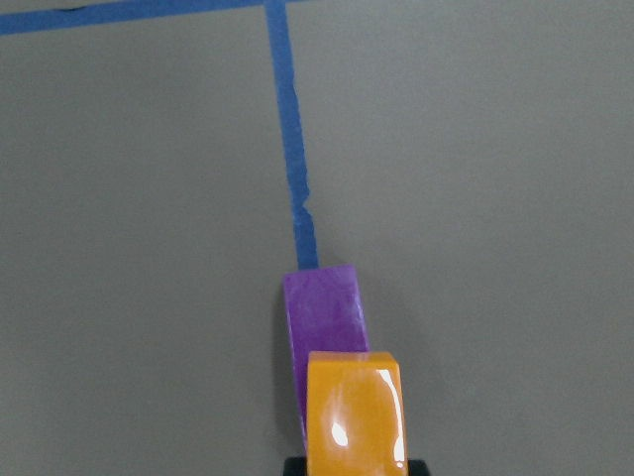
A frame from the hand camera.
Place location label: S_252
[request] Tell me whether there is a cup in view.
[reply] No, there isn't.
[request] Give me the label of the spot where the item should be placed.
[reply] S_252
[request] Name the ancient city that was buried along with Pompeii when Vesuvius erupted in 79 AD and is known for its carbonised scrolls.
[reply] Herculaneum
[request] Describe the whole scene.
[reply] An orange block sits between dark gripper fingertips at the bottom of the view, partly covering a purple block. The surface beneath is plain grey, with blue lines that look like tape running across the top and down towards the purple block.
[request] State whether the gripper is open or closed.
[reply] The gripper looks closed on the orange block between its fingertips.
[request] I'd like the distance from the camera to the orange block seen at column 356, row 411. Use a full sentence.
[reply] The orange block seen at column 356, row 411 has a depth from the camera of 0.15 metres.
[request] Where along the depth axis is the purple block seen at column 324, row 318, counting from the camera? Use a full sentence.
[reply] Seen from the camera, the purple block seen at column 324, row 318 lies at a depth of 0.20 metres.
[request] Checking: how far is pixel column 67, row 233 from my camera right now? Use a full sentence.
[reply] In camera coordinates, pixel column 67, row 233 has a depth of 0.21 metres.
